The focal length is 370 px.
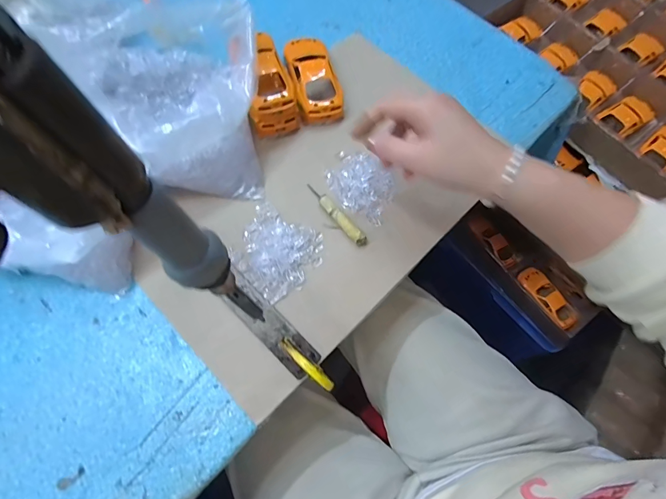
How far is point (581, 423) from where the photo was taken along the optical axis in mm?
426

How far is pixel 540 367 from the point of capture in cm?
80.3

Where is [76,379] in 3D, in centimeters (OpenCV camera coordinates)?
(-22.2, 11.2, 31.5)

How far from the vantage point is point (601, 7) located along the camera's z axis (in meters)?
0.714

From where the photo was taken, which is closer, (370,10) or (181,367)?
(181,367)

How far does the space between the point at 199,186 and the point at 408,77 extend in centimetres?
29.5

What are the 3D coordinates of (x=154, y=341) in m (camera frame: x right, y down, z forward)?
(-0.162, 0.084, 0.331)

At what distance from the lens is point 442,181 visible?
0.972 feet

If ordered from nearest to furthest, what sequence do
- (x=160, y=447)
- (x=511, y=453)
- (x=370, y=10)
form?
(x=160, y=447) < (x=511, y=453) < (x=370, y=10)

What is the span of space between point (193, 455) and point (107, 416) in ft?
0.263

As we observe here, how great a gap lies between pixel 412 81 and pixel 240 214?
275 millimetres

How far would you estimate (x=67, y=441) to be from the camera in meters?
0.297

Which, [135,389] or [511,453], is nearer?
[135,389]

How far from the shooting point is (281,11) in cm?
51.1

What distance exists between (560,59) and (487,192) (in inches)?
20.48

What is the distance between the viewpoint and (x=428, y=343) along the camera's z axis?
1.399 feet

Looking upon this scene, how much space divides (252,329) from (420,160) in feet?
0.691

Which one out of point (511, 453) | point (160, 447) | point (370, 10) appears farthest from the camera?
point (370, 10)

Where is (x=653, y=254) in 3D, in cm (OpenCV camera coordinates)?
(24.3, 0.4, 27.7)

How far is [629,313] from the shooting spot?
0.999 ft

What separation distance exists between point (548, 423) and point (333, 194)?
1.142 ft

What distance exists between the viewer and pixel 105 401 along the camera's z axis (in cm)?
31.0

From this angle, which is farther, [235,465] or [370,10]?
[370,10]
